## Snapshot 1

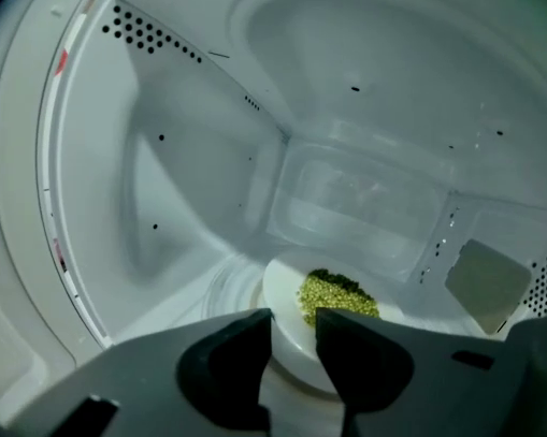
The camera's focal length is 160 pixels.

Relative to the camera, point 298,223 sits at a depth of 0.28 m.
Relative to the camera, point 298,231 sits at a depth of 0.28 m.
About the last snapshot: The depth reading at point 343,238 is 0.26 m.
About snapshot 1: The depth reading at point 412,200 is 0.20 m.
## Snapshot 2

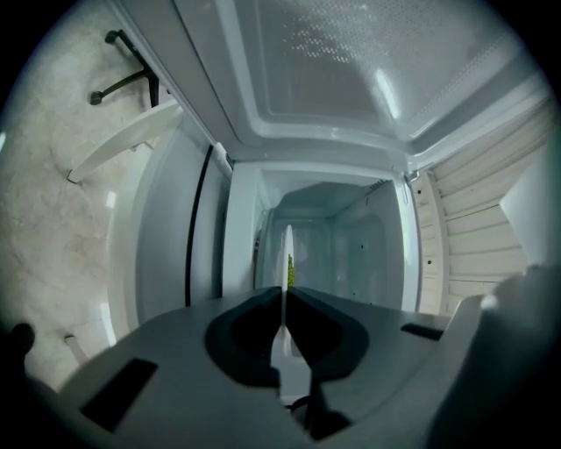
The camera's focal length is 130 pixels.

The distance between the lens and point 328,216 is 0.37 m.
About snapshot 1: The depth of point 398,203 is 0.21 m.
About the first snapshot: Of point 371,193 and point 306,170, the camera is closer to point 371,193.
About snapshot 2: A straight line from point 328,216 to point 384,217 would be 0.20 m long.
